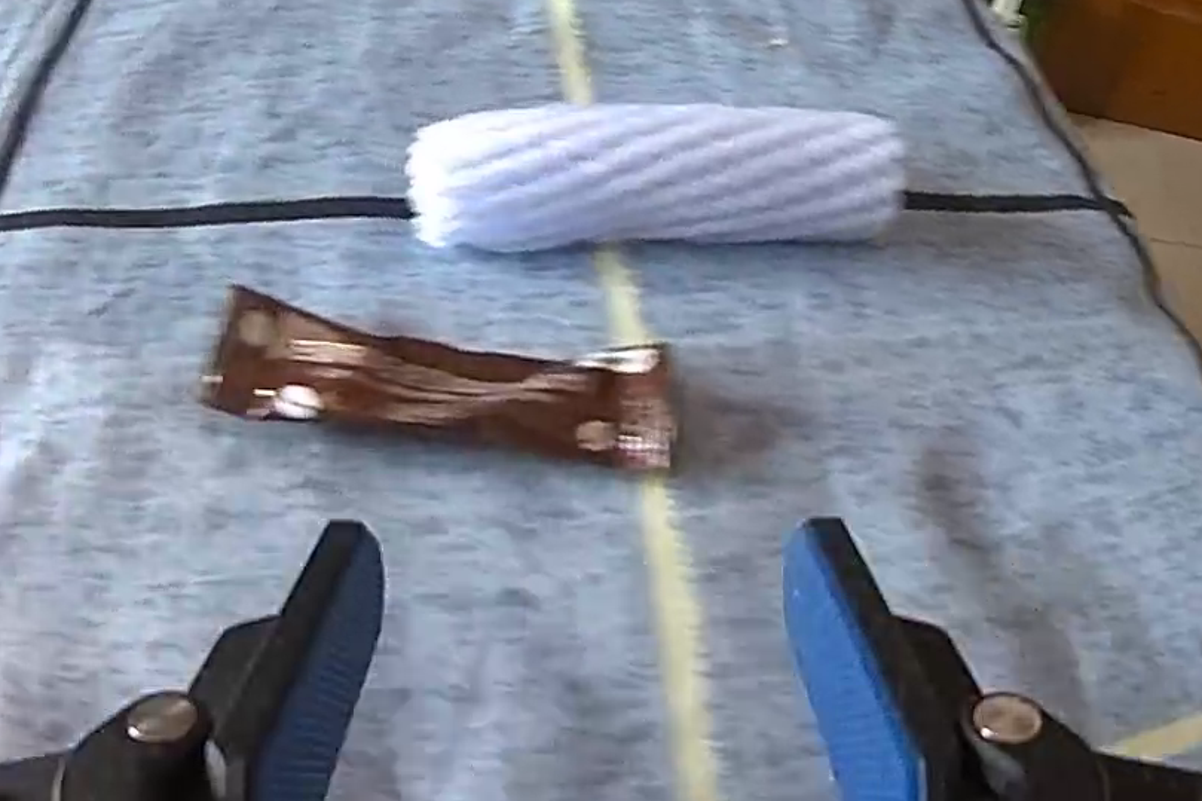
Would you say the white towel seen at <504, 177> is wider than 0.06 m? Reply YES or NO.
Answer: NO
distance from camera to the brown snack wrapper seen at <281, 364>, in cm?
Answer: 17.6 cm from the camera.
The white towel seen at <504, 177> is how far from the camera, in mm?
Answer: It's roughly 195 mm from the lens.
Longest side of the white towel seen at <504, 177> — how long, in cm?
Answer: Estimated 11.3 cm.
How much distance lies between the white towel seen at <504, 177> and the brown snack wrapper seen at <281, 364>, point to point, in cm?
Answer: That's roughly 6.2 cm.
